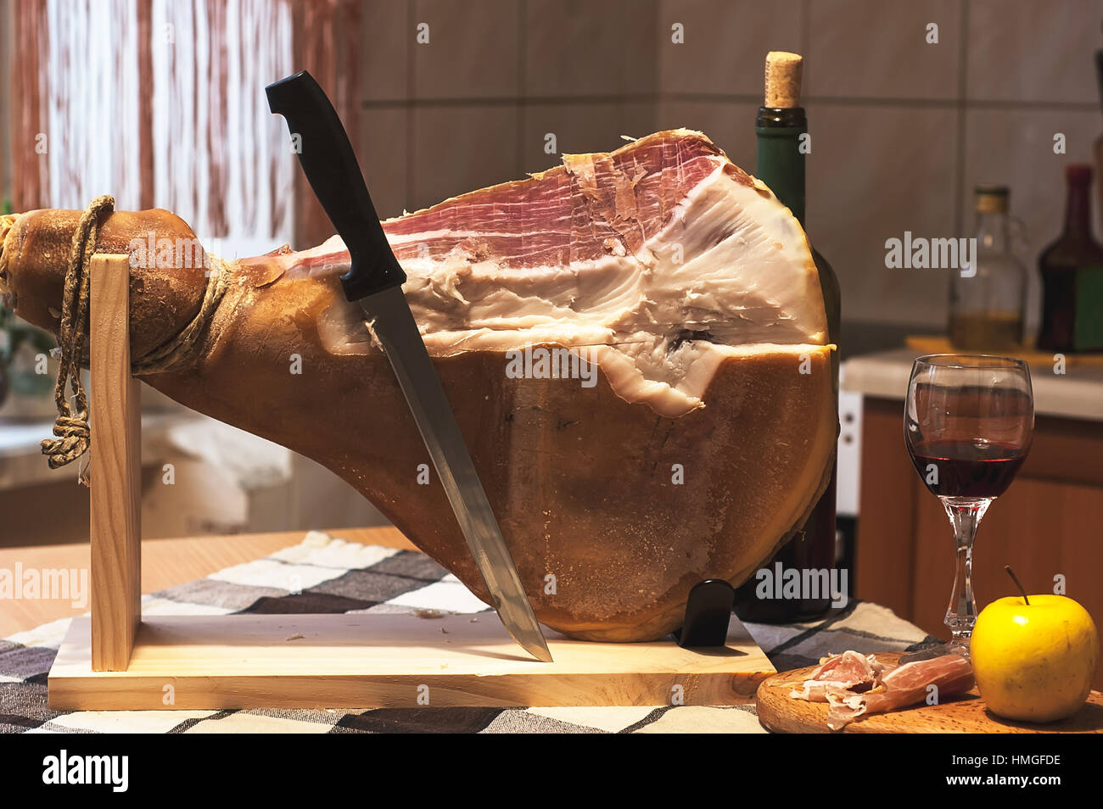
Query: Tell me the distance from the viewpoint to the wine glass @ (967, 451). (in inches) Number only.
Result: 40.2
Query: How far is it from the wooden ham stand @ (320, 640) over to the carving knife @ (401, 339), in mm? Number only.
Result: 187
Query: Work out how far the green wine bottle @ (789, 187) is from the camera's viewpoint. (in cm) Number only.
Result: 113.0
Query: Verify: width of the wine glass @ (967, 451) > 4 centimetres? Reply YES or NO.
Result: YES
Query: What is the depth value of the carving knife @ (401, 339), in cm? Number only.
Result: 103.8
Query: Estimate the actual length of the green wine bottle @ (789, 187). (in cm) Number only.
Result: 33.8
